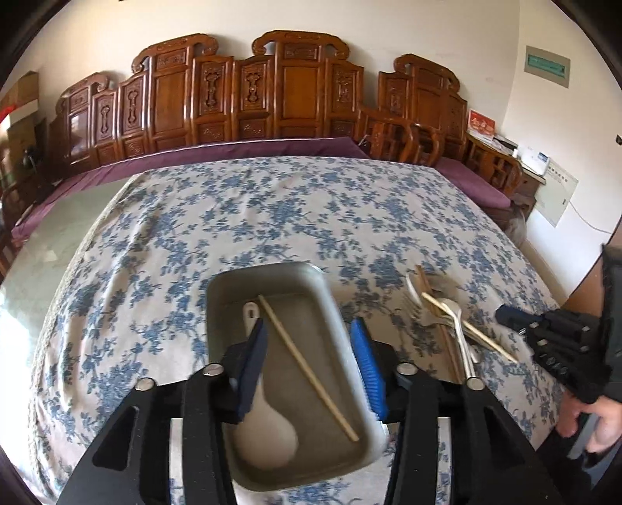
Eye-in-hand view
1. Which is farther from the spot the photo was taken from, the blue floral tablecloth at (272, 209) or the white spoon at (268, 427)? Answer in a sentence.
The blue floral tablecloth is farther.
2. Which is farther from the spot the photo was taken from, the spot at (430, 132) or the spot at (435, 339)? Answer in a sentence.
The spot at (430, 132) is farther.
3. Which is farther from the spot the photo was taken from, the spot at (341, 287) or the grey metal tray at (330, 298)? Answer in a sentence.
The spot at (341, 287) is farther.
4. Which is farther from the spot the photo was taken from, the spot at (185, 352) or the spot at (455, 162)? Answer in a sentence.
The spot at (455, 162) is farther.
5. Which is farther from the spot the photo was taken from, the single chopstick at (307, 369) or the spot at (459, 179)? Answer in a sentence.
The spot at (459, 179) is farther.
